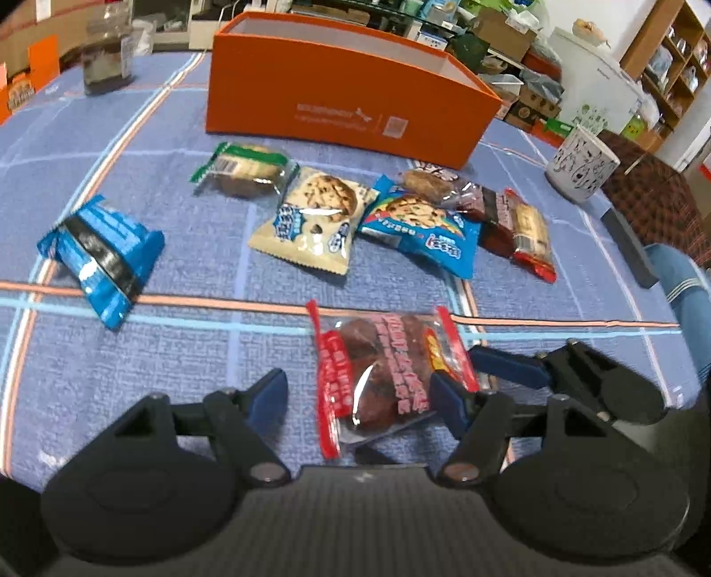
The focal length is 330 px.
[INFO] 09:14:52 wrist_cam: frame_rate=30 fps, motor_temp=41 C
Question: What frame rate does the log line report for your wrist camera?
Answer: The log line reports a frame rate of 30 fps.

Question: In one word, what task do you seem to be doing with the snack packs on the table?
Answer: Sorting

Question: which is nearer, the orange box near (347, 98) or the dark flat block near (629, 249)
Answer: The orange box, I think.

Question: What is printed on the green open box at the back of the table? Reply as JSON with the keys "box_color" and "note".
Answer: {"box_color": "orange", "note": "The open box at the back of the table is orange, not green; it has some pale lettering and a small square label on its front."}

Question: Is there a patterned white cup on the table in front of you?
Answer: Yes, there is.

